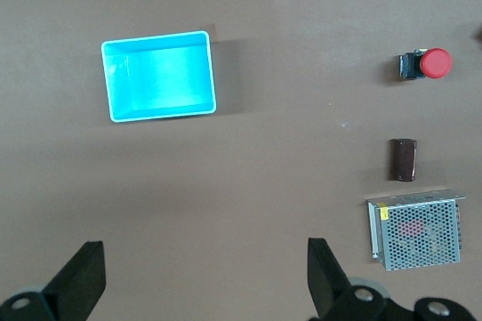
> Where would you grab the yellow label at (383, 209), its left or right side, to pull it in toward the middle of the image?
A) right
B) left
B
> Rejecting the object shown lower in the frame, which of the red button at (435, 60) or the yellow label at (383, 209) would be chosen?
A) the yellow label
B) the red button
B
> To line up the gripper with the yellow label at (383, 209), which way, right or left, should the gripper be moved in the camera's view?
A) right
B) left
A
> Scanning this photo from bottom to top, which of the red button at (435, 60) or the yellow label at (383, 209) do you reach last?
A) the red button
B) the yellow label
A
